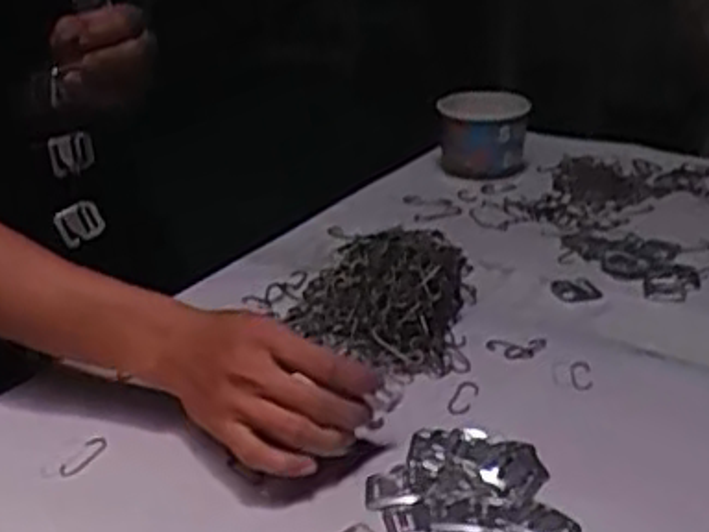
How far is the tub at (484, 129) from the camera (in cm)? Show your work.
Edge pixels: (435, 108), (532, 108)
Actual size ≈ 10.0 cm
Apparent size = 532 - 435 = 97 px
Focal length ≈ 1050 px
Distance = focal length × actual size / apparent size = 1050 × 10.0 / 97 = 108.2 cm
